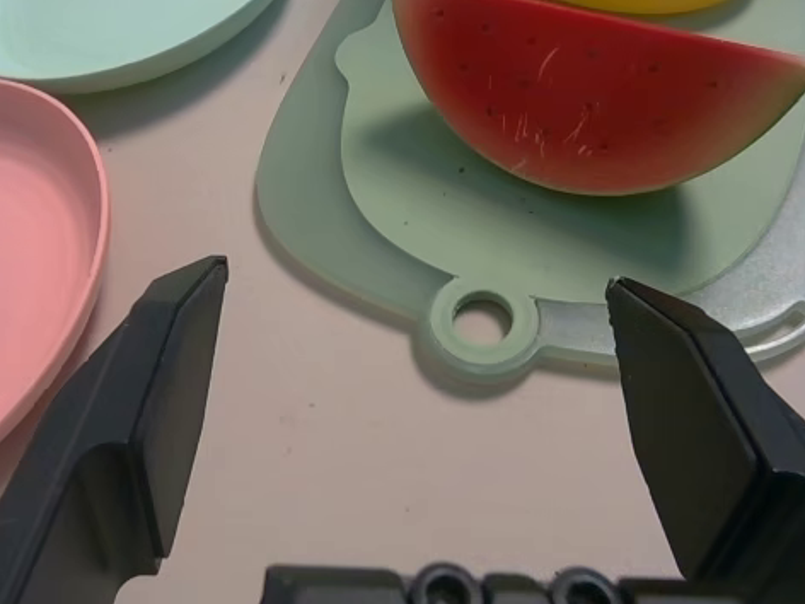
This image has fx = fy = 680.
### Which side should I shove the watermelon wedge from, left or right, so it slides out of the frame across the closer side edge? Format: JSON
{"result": "left"}

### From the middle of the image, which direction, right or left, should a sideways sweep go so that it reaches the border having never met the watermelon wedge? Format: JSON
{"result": "left"}

